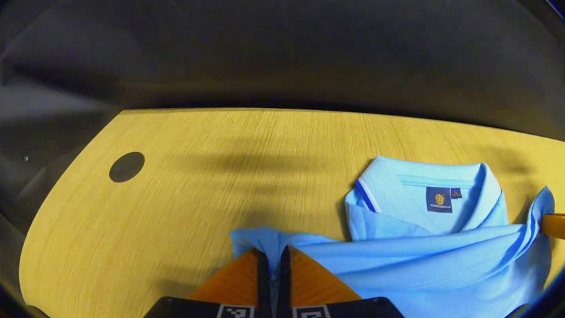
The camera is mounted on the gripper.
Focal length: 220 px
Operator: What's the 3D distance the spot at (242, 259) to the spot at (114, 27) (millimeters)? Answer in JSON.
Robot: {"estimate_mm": 301}
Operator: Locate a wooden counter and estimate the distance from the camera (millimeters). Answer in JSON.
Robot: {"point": [168, 200], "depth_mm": 183}
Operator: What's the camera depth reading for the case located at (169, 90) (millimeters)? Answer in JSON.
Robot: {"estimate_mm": null}
